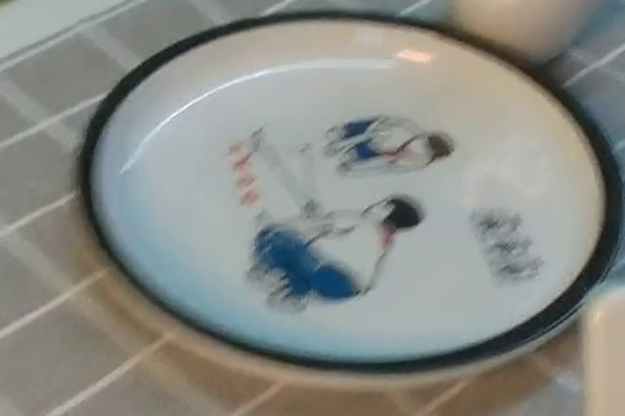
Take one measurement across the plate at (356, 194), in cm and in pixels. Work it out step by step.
Actual span ≈ 18.9 cm
Edge pixels: (81, 198), (621, 198)
Span in pixels = 621 − 81 = 540 px
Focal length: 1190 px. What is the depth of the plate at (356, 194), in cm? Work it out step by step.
Depth = focal length × actual span ÷ span in pixels = 1190 × 18.9 ÷ 540 = 41.6 cm
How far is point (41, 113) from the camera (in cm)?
46.7
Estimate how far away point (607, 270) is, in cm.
40.3
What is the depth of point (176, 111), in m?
0.453
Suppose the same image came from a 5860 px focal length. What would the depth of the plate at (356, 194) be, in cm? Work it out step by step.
Depth = focal length × actual span ÷ span in pixels = 5860 × 18.9 ÷ 540 = 205.1 cm
